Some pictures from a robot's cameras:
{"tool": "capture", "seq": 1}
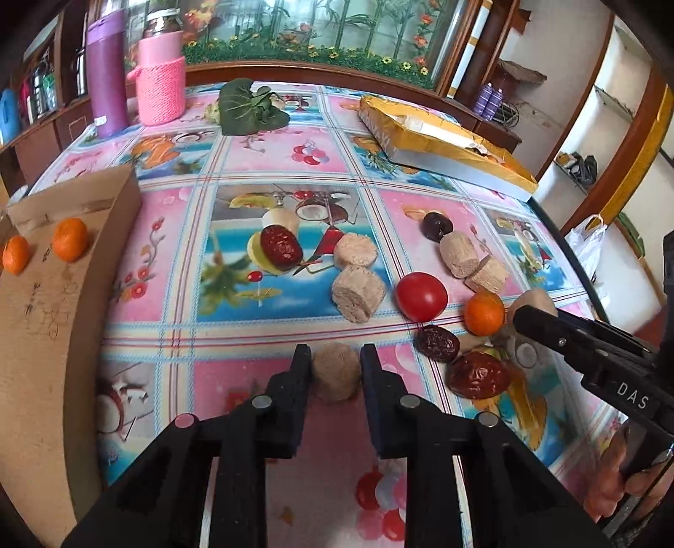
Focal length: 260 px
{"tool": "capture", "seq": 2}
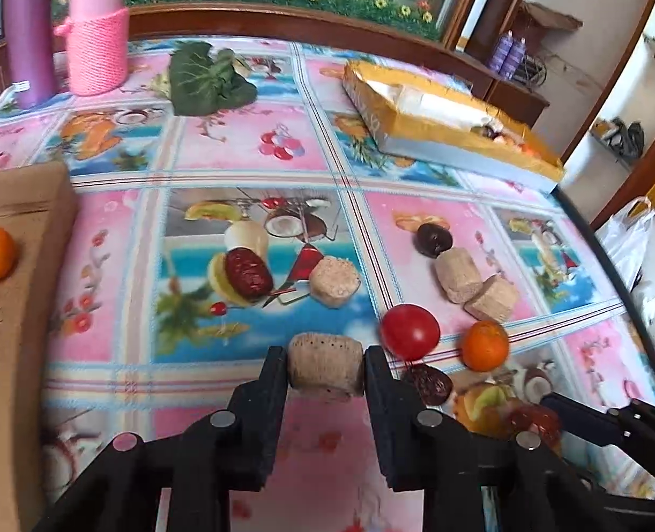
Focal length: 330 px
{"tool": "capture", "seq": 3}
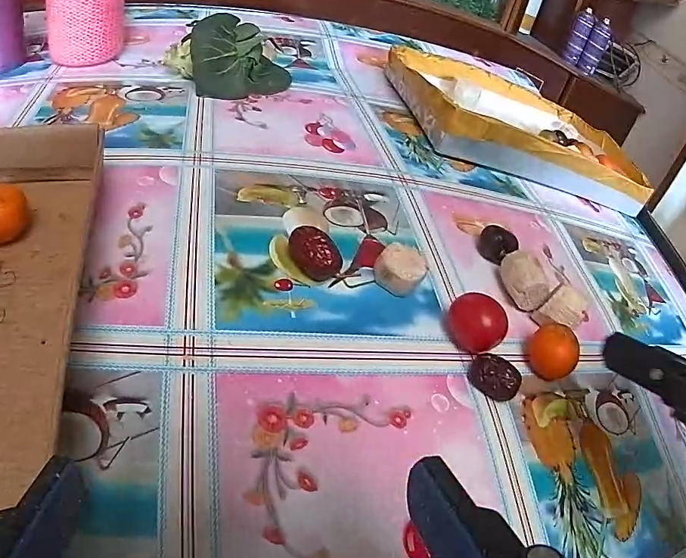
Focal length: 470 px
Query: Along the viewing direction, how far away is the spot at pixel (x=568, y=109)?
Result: 136.7 centimetres
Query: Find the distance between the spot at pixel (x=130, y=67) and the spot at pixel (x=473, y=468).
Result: 42.9 centimetres
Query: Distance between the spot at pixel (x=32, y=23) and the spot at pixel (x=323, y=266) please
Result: 52.6 centimetres
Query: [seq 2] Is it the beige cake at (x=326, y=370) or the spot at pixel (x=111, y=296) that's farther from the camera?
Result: the spot at pixel (x=111, y=296)
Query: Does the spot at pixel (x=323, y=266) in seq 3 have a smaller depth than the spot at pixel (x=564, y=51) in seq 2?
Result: yes
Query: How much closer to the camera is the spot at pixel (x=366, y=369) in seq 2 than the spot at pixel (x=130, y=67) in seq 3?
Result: 27.4 centimetres
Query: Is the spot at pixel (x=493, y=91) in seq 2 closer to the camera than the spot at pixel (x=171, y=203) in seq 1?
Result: no
